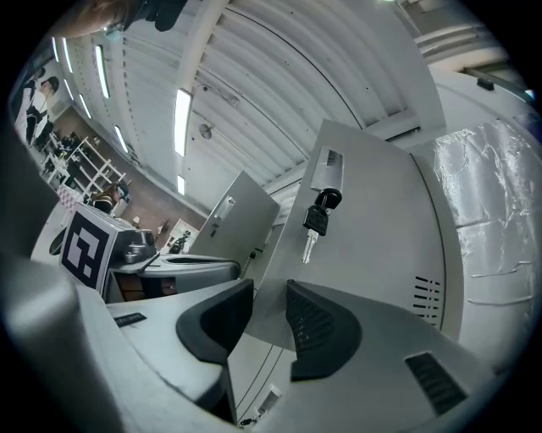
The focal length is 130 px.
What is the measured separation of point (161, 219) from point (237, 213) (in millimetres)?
4874

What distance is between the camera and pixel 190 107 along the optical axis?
1005mm

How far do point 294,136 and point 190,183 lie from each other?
3402 mm

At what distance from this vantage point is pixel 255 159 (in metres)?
1.851

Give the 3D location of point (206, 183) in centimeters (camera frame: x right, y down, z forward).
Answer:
(-167.4, -85.7, 304.4)

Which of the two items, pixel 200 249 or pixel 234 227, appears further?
pixel 234 227

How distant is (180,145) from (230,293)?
2296mm

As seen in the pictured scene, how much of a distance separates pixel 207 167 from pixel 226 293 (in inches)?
116.32

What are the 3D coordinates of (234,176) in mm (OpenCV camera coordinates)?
(-730, -791, 2418)

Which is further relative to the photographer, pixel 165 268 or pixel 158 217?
pixel 158 217

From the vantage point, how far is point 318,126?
1.131 metres

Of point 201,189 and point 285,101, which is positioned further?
point 201,189

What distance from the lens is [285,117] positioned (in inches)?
46.15

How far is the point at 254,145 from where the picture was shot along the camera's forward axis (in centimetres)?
163.4

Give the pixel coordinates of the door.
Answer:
[365, 221]

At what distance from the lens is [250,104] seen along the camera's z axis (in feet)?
3.731

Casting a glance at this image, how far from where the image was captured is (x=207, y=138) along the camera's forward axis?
49.81 inches

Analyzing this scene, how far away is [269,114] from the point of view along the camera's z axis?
118.9cm
